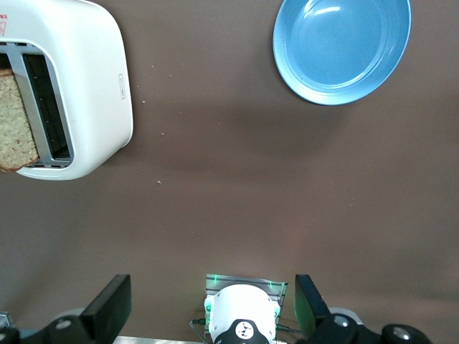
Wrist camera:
Query: Which way should the wrist camera pan, right or left, to bring the toaster to the middle of the image?
Result: left
Query: Gripper's trailing side when heading for the toaster, camera view: left or right?
Result: right
